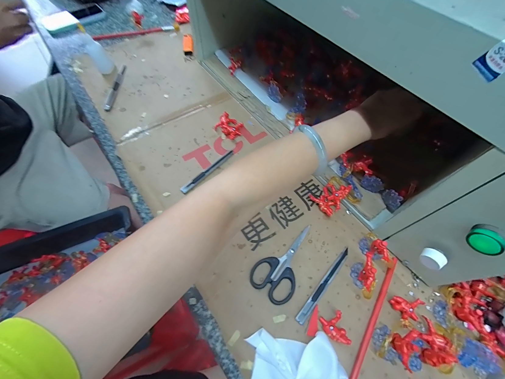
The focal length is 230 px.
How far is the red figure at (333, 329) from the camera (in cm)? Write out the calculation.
Edges: (336, 310), (348, 345)
Real size across the view ≈ 4.8 cm
Size in pixels = √((348 − 336)² + (345 − 310)²) = 37 px
Depth = focal length × real size / size in pixels = 230 × 4.8 / 37 = 29.8 cm
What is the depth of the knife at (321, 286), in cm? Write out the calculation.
Edges: (348, 250), (298, 323)
Real size across the view ≈ 12.9 cm
Size in pixels = √((348 − 298)² + (323 − 250)²) = 88 px
Depth = focal length × real size / size in pixels = 230 × 12.9 / 88 = 33.7 cm
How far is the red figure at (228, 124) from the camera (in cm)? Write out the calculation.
Edges: (219, 120), (241, 135)
Real size across the view ≈ 5.6 cm
Size in pixels = √((241 − 219)² + (135 − 120)²) = 27 px
Depth = focal length × real size / size in pixels = 230 × 5.6 / 27 = 47.7 cm
